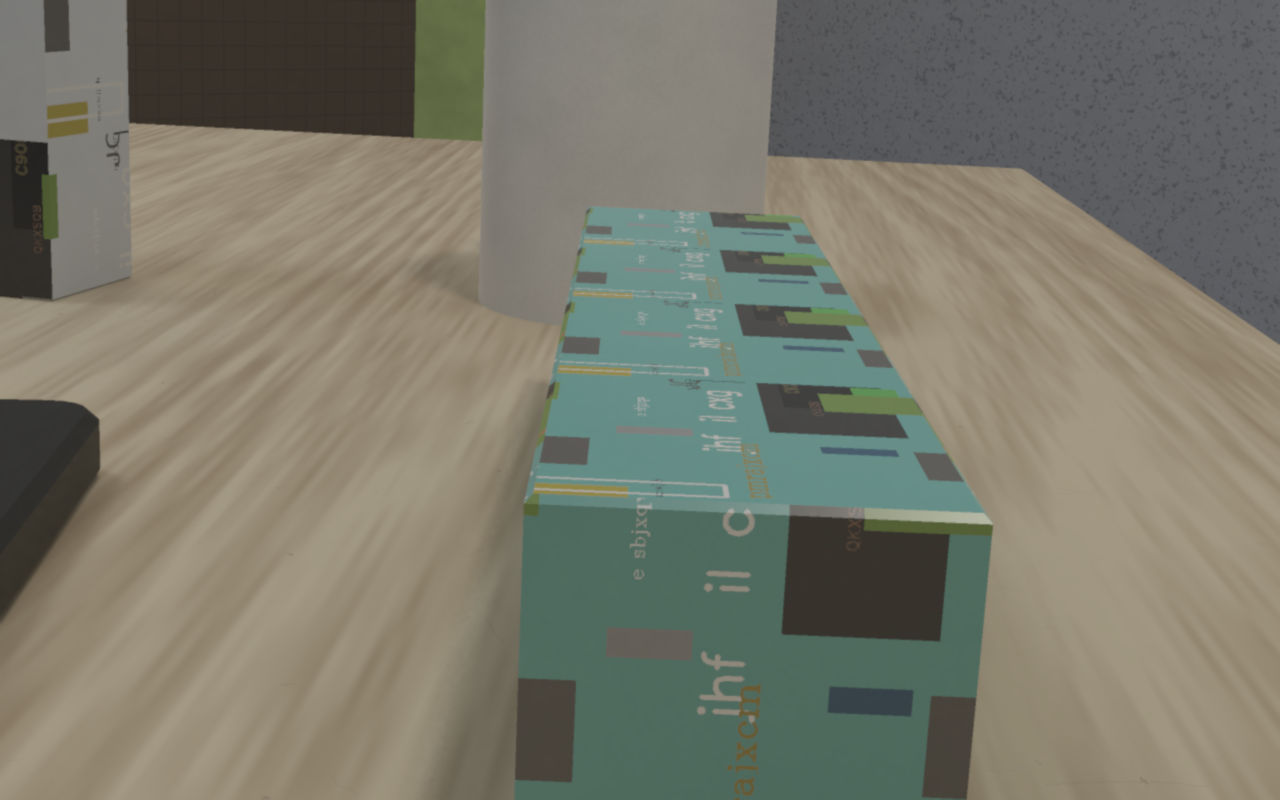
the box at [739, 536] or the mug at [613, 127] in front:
the box
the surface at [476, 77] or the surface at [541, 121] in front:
the surface at [541, 121]
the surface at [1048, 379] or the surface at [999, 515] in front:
the surface at [999, 515]
